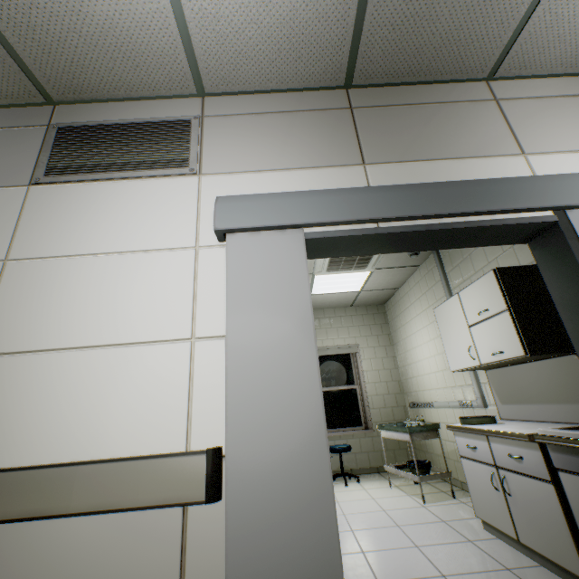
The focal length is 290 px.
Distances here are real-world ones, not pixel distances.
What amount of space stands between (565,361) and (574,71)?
221 cm

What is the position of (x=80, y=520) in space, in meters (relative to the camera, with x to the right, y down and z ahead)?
(-0.80, 0.88, 1.11)

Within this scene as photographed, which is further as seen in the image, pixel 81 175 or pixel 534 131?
pixel 534 131

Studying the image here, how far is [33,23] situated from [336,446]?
5.86 m

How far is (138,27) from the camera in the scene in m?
1.61

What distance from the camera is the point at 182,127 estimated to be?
6.17 feet

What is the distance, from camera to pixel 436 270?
4379 millimetres

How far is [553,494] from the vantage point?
202 cm

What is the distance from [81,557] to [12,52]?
2.58 m

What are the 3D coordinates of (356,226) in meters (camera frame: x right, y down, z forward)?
(0.37, -0.35, 1.60)

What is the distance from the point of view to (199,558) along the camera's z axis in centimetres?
106

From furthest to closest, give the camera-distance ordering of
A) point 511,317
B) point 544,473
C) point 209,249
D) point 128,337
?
point 511,317
point 544,473
point 209,249
point 128,337

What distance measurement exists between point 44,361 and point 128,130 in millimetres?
1461

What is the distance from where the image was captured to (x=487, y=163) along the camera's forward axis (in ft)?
5.82

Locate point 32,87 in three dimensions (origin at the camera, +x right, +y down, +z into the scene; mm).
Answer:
(-1640, -1288, 1845)

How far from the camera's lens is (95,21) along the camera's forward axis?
1.57 m

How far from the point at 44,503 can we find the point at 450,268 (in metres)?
4.43

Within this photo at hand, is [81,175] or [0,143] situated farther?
[0,143]

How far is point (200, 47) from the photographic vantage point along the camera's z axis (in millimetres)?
1718

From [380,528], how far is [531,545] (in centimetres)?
136

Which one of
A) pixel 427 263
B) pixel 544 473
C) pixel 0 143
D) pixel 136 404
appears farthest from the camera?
pixel 427 263

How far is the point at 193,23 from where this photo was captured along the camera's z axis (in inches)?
63.5

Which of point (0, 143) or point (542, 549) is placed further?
point (542, 549)
